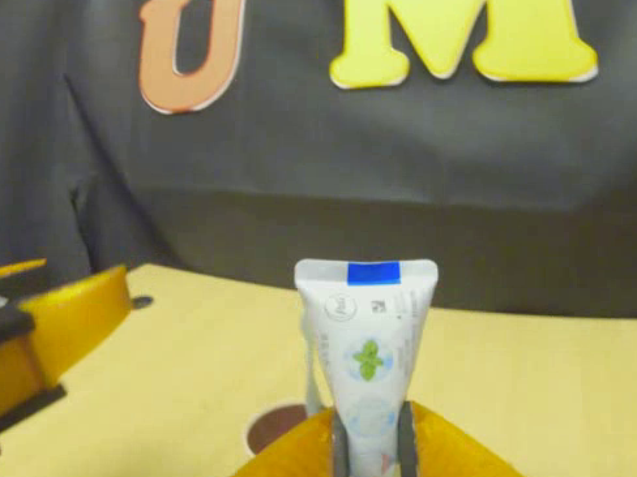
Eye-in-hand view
- the point at <93, 463> observed depth: 319 mm
- estimated depth of the point at <584, 369>: 374 mm
- depth offset the point at <67, 202> relative to the point at <206, 162>: 157 mm
- the point at <283, 14>/the point at <142, 193> farther from lens: the point at <142, 193>
- the point at <289, 334> distance from viewpoint: 514 mm
